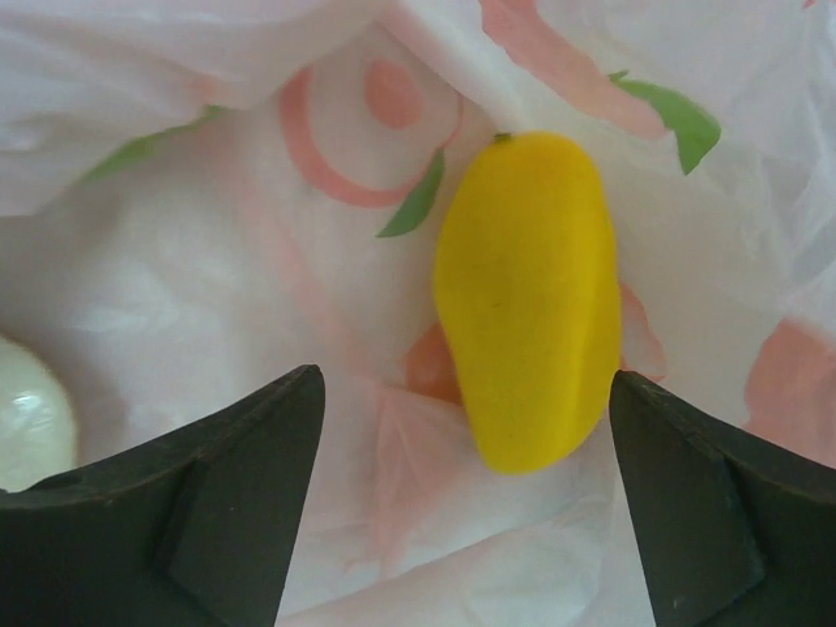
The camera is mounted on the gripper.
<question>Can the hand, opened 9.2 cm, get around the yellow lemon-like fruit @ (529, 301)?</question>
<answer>yep</answer>
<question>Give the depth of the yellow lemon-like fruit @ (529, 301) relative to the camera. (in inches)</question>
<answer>7.5 in</answer>
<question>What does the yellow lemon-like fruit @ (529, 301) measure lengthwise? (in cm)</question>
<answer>12.1 cm</answer>
